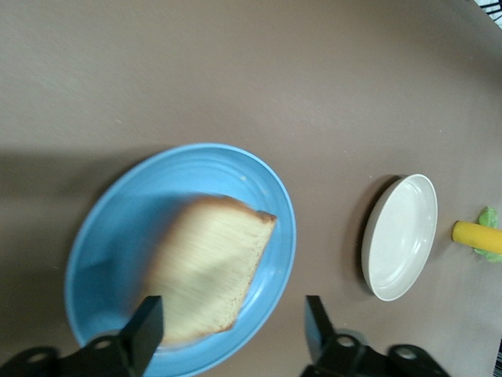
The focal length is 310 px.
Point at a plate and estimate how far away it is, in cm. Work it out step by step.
Pixel: (400, 232)
Endpoints: (379, 297), (418, 174)
Apparent size = √((418 − 379)² + (297 − 174)²) = 129 px
True size ≈ 19.5 cm
Depth = focal length × true size ÷ apparent size = 310 × 19.5 ÷ 129 = 46.9 cm
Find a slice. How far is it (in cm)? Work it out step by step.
Pixel: (209, 251)
Endpoints: (172, 343), (232, 198)
Apparent size = √((232 − 172)² + (343 − 198)²) = 157 px
True size ≈ 11.1 cm
Depth = focal length × true size ÷ apparent size = 310 × 11.1 ÷ 157 = 21.9 cm
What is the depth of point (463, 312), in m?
0.823
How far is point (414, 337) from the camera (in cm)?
63.3
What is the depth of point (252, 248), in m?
0.220
